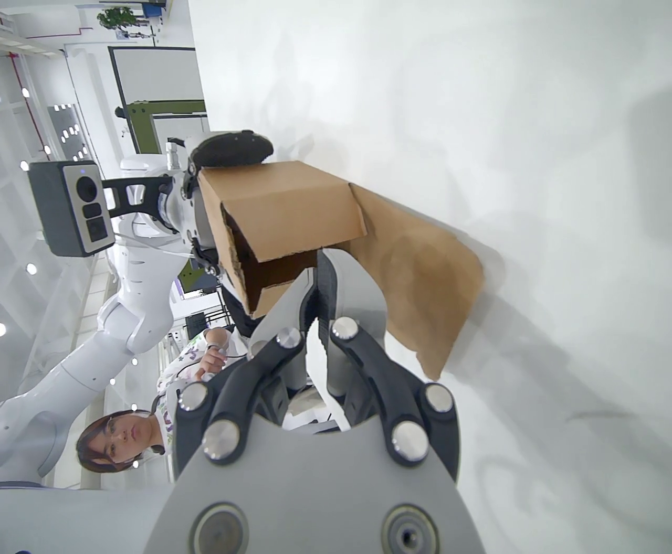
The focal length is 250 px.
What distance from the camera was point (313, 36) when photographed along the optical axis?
0.505ft

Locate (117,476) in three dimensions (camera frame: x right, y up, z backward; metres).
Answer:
(-2.920, -2.950, -2.936)

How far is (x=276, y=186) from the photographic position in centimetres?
14.8

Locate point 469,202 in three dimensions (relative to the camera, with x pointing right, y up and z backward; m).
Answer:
(0.054, 0.023, -0.097)

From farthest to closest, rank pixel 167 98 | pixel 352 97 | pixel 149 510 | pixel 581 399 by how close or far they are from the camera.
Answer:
1. pixel 167 98
2. pixel 149 510
3. pixel 352 97
4. pixel 581 399

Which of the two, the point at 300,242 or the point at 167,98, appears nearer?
the point at 300,242

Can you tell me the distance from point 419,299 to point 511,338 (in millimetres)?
44

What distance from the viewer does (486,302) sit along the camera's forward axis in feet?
0.334

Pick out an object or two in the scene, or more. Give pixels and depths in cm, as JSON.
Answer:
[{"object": "carton", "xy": [283, 205], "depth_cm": 13.9}]

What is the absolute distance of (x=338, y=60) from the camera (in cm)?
14.0

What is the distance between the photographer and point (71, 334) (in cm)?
394.7

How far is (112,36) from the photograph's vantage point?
354.7cm

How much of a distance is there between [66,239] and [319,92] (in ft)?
0.677

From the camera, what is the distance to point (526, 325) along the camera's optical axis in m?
0.090

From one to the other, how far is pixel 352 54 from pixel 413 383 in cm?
15.8

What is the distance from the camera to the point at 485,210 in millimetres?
93

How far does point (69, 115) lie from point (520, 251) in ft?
22.015

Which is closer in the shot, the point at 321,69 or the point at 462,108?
the point at 462,108
